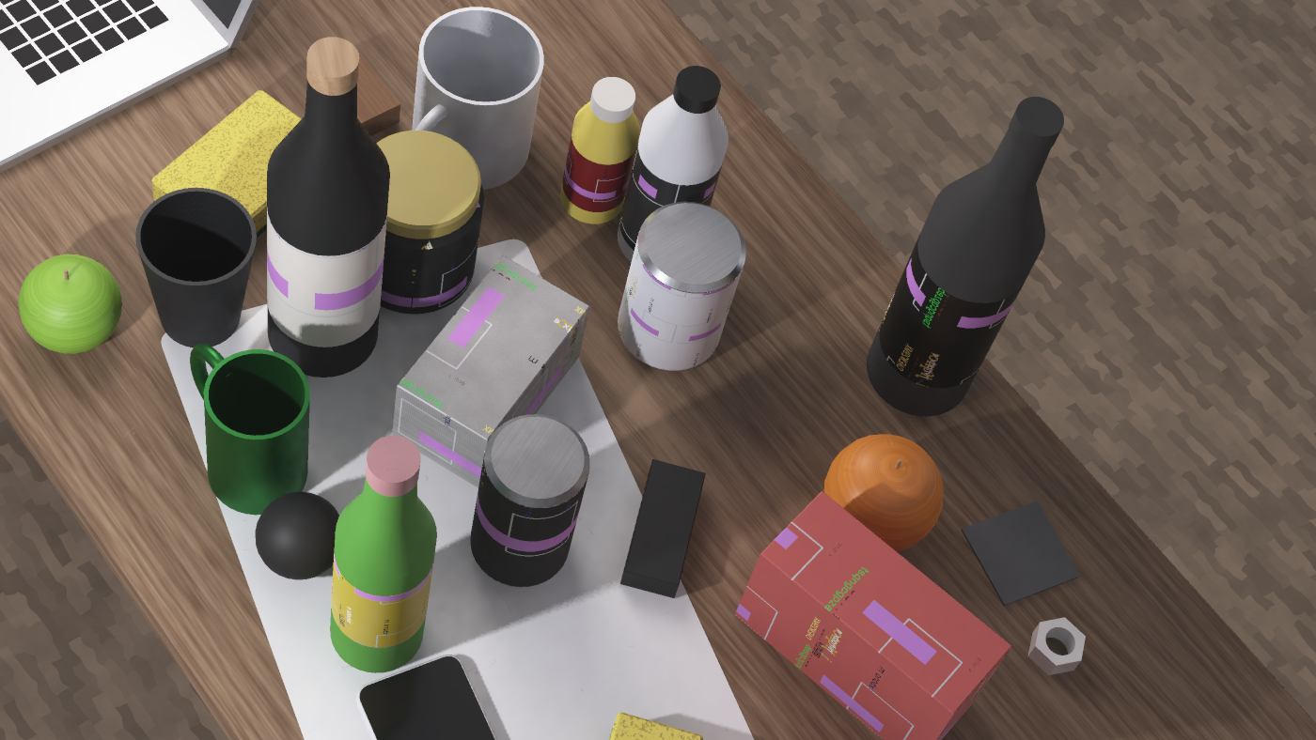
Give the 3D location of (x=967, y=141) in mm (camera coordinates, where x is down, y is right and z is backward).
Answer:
(-301, 407, -2935)

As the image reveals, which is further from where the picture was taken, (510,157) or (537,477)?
(510,157)

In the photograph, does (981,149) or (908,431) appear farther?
(981,149)

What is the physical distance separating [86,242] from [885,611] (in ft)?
2.015

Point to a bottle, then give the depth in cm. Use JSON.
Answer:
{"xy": [326, 223], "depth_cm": 137.3}

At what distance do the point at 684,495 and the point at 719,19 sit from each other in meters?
1.580

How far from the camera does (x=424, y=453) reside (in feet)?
4.946

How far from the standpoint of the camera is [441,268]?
59.78 inches

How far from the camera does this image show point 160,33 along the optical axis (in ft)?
5.400

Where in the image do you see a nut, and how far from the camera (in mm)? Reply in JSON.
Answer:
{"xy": [1065, 636], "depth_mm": 1502}

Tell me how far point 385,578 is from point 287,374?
18.6 cm

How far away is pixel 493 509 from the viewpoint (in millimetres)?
1395

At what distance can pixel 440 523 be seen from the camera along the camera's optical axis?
1.486m

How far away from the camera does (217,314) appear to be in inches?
58.54

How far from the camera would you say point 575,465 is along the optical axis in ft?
4.542

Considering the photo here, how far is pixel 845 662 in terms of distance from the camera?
4.660 ft

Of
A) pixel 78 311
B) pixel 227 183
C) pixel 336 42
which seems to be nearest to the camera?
pixel 336 42

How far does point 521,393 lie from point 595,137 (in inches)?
7.91

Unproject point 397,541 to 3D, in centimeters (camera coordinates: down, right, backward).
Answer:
(9.9, -15.1, -129.0)
